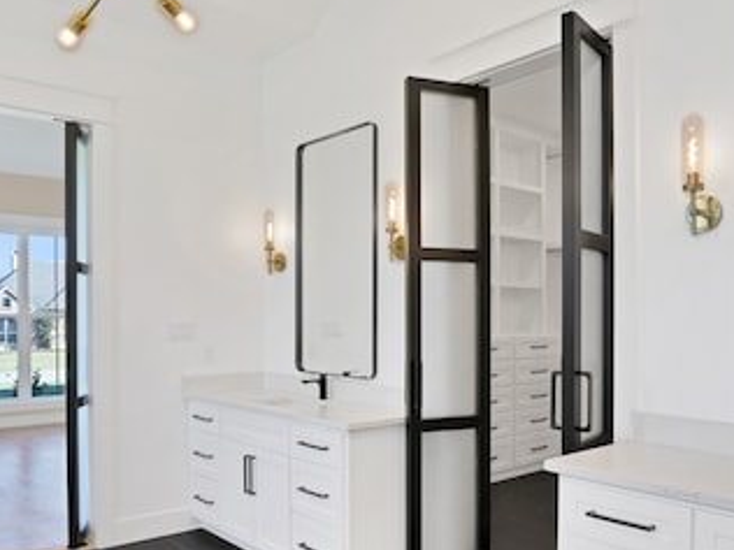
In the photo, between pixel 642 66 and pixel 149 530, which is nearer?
pixel 642 66

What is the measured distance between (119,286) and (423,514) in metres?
2.18

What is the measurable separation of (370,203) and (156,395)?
1719 mm

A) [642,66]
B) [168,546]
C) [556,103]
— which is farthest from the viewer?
[556,103]

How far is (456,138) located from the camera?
3.35 m

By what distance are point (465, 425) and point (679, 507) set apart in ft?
4.89

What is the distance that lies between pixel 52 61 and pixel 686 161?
325cm

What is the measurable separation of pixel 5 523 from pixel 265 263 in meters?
2.34

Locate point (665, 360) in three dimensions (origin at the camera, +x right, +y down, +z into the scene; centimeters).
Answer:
(108, 32, 244)

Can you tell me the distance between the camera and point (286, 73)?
4.50 m

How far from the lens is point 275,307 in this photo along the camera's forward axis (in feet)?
14.6

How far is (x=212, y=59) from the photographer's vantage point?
4490 millimetres

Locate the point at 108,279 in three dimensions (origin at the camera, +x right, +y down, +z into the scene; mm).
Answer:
(-1462, 42, 3956)

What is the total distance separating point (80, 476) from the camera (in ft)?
12.8

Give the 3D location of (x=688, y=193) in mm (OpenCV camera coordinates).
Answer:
(1125, -275, 2407)

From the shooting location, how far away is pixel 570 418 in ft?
7.35

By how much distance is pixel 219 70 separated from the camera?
453 cm

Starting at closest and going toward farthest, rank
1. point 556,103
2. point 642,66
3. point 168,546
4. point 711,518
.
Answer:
point 711,518 < point 642,66 < point 168,546 < point 556,103

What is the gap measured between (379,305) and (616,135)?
4.95 ft

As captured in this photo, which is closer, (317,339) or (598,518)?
(598,518)

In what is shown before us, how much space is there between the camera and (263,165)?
15.2 ft

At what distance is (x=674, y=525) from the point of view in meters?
1.79

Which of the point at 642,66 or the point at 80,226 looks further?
the point at 80,226
